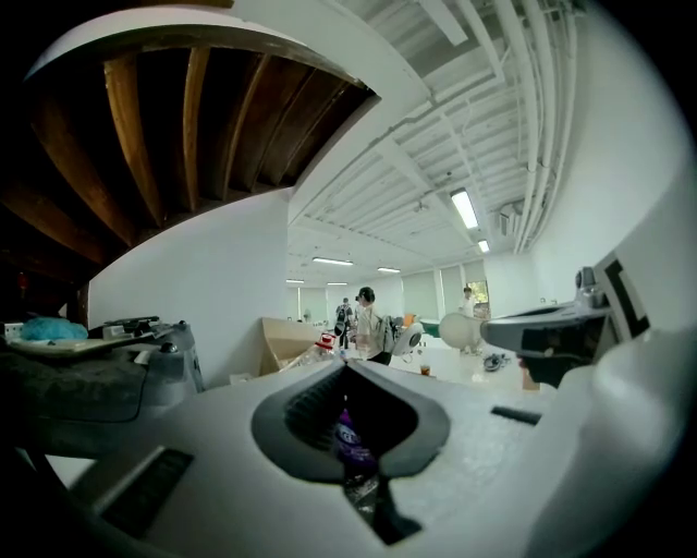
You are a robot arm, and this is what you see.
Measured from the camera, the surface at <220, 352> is 106.4cm away.
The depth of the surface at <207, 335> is 102.3cm.
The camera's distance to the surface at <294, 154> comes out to 111.0cm.
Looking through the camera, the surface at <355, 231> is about 315.6cm away.
